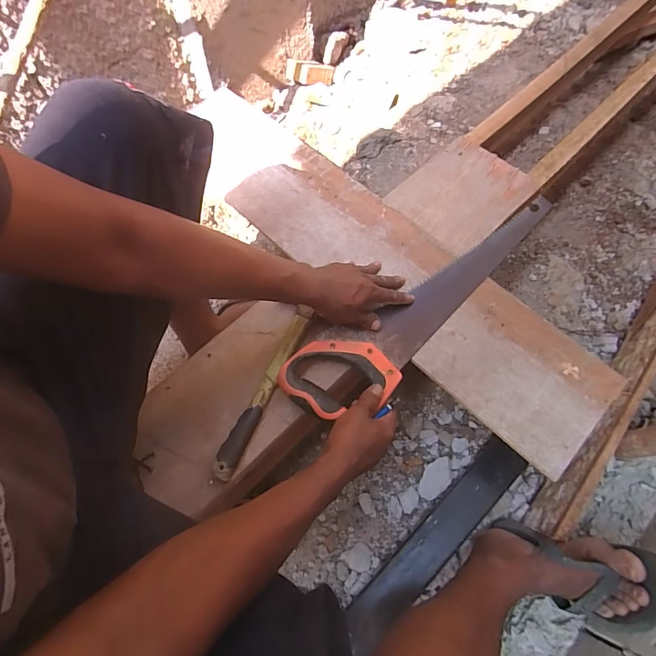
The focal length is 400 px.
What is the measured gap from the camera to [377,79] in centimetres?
100.6

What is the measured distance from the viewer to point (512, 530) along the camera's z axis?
0.593 meters

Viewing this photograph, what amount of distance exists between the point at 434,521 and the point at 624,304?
531 millimetres

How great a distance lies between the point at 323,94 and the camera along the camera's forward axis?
0.970 meters

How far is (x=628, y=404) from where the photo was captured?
2.037 ft

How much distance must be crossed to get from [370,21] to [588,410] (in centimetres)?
104.8

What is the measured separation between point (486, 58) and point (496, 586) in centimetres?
115.0

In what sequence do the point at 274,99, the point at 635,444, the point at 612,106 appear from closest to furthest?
the point at 635,444, the point at 612,106, the point at 274,99

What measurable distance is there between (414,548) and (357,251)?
1.453 ft

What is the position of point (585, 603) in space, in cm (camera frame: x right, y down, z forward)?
(32.7, 35.0, 51.3)

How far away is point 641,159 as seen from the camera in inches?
33.34

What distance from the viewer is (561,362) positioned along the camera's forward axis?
1.798 feet

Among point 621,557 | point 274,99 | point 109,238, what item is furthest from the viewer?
point 274,99

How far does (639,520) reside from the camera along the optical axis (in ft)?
1.915

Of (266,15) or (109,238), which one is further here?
(266,15)

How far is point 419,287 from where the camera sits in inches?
23.51

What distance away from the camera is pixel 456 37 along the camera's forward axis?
3.445ft

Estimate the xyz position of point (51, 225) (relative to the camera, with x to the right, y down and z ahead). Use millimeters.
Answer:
(-184, -68, 269)

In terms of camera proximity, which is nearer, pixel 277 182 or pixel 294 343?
pixel 294 343

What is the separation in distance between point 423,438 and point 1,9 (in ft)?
3.104

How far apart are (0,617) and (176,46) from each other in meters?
0.985

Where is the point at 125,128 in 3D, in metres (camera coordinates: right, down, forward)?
(-0.193, -0.191, 0.386)

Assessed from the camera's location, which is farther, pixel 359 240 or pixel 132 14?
pixel 132 14
